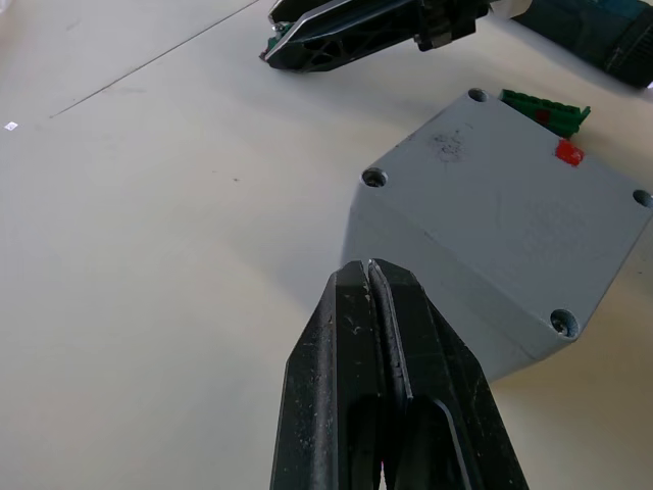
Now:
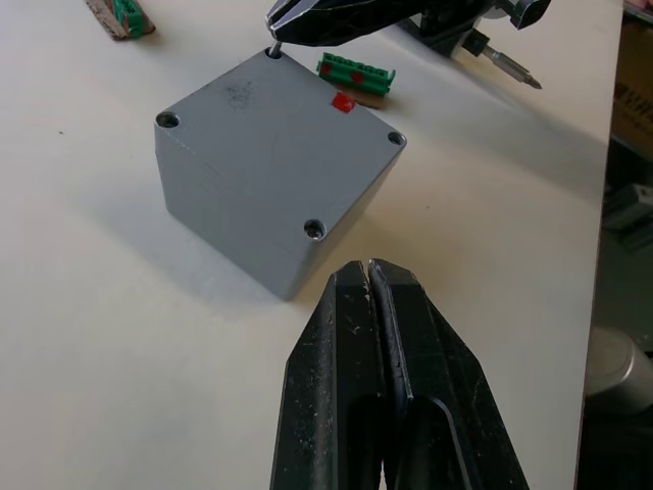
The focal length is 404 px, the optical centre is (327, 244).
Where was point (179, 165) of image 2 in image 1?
[379, 228]
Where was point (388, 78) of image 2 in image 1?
[579, 116]
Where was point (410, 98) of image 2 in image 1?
[604, 138]
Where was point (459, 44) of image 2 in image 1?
out of view
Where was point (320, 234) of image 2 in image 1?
[567, 329]
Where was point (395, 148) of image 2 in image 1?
[644, 212]
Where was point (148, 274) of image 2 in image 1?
hidden
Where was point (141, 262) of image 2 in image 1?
hidden
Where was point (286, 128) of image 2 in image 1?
[507, 185]
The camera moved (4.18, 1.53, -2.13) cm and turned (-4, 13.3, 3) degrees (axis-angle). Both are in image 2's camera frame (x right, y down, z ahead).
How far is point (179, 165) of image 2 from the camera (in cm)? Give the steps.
In image 1: (379, 228)
Lens distortion: small
Corrected for the turn = (379, 228) rotated by (4, -13.3, -3) degrees = (283, 199)
Parallax in x = 283 − 179 = 104 px
Pixels from centre = 283 − 327 = -44 px
Depth = (focal length × move right − pixels from centre × move ahead) ÷ parallax = (404 × 4.18 − (-44) × (-2.13)) ÷ 104 = (1688.72 − 93.72) ÷ 104 = 1595 ÷ 104 = 15.3 cm
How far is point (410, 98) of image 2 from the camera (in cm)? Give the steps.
In image 1: (604, 138)
Lens distortion: small
Corrected for the turn = (604, 138) rotated by (4, -13.3, -3) degrees = (481, 111)
Parallax in x = 481 − 410 = 71 px
Pixels from centre = 481 − 327 = 154 px
Depth = (focal length × move right − pixels from centre × move ahead) ÷ parallax = (404 × 4.18 − 154 × (-2.13)) ÷ 71 = (1688.72 − (-328.02)) ÷ 71 = 2016.74 ÷ 71 = 28.4 cm
